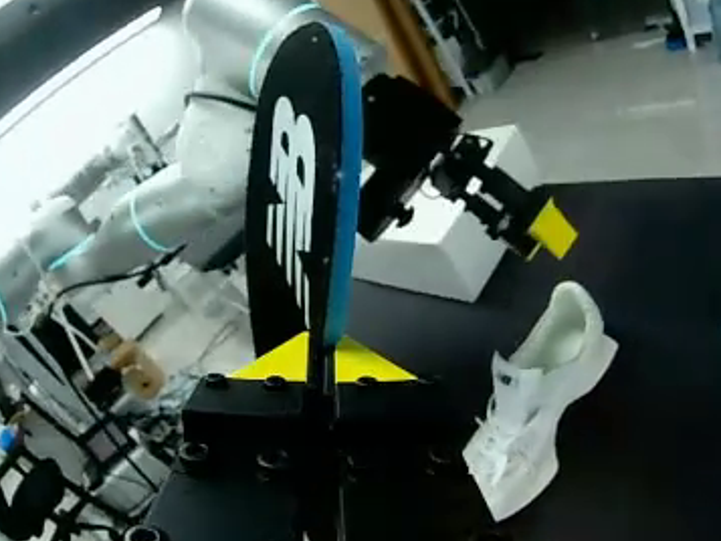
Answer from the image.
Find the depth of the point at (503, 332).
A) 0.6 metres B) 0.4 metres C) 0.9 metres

A

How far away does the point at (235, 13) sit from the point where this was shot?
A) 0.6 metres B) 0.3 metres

B

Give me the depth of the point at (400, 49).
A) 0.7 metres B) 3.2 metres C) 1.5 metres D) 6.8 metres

B

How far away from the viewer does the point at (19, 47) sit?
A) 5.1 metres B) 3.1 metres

B

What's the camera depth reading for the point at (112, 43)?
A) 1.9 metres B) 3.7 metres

B

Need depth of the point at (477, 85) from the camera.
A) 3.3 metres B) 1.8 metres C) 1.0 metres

A

